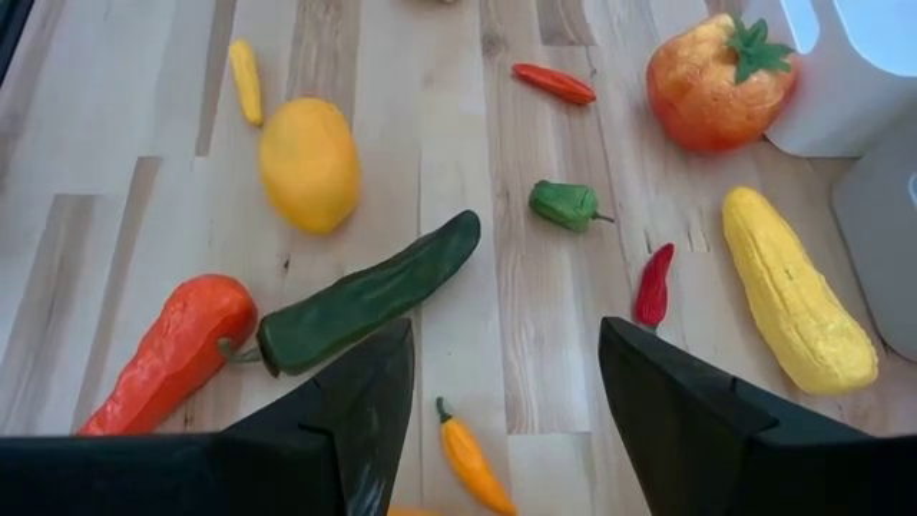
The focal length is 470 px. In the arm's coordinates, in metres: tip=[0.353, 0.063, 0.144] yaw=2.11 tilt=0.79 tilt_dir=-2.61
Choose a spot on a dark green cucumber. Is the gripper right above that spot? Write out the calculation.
Dark green cucumber: at (364, 293)
Where the gripper would land: (481, 412)
Offset right in the image ≈ -0.059 m
Offset up in the image ≈ 0.053 m
Image right, in the arm's axes = (cos(yaw), sin(yaw)) = (cos(2.11), sin(2.11)) = (-0.513, 0.858)
Image up, in the arm's axes = (-sin(yaw), cos(yaw)) = (-0.858, -0.513)
Move = offset right × image right + offset up × image up = -0.059 × (-0.513, 0.858) + 0.053 × (-0.858, -0.513) = (-0.015, -0.078) m
Goal = tip + move = (0.353, 0.063) + (-0.015, -0.078) = (0.338, -0.015) m
Length of the move = √((-0.015)² + (-0.078)²) = 0.079 m
Lined up (within 0.02 m)? 0.079 ≥ 0.02, so no
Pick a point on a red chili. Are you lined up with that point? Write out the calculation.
Red chili: at (655, 287)
Where the gripper would land: (481, 412)
Offset right in the image ≈ 0.098 m
Offset up in the image ≈ 0.066 m
Image right, in the arm's axes = (cos(yaw), sin(yaw)) = (cos(2.11), sin(2.11)) = (-0.513, 0.858)
Image up, in the arm's axes = (-sin(yaw), cos(yaw)) = (-0.858, -0.513)
Move = offset right × image right + offset up × image up = 0.098 × (-0.513, 0.858) + 0.066 × (-0.858, -0.513) = (-0.107, 0.050) m
Goal = tip + move = (0.353, 0.063) + (-0.107, 0.050) = (0.246, 0.113) m
Length of the move = √((-0.107)² + 0.050²) = 0.118 m
Lined up (within 0.02 m)? 0.118 ≥ 0.02, so no
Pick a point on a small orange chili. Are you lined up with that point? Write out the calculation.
Small orange chili: at (473, 462)
Where the gripper would land: (481, 412)
Offset right in the image ≈ -0.004 m
Offset up in the image ≈ -0.024 m
Image right, in the arm's axes = (cos(yaw), sin(yaw)) = (cos(2.11), sin(2.11)) = (-0.513, 0.858)
Image up, in the arm's axes = (-sin(yaw), cos(yaw)) = (-0.858, -0.513)
Move = offset right × image right + offset up × image up = -0.004 × (-0.513, 0.858) + (-0.024) × (-0.858, -0.513) = (0.023, 0.009) m
Goal = tip + move = (0.353, 0.063) + (0.023, 0.009) = (0.376, 0.072) m
Length of the move = √(0.023² + 0.009²) = 0.025 m
Lined up (within 0.02 m)? 0.025 ≥ 0.02, so no
